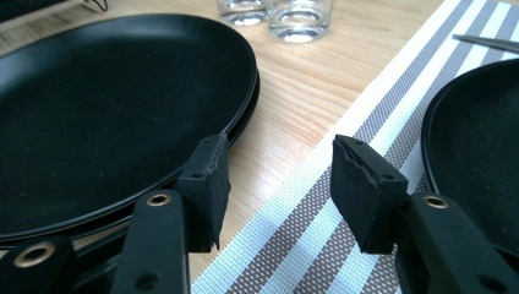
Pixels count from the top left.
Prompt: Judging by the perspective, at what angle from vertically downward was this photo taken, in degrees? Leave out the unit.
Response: 42

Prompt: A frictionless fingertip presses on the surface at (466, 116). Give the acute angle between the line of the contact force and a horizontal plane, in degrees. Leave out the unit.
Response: 59

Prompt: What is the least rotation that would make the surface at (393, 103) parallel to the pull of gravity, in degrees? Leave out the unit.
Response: 89

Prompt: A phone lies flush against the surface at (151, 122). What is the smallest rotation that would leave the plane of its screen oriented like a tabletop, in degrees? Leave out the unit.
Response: 0

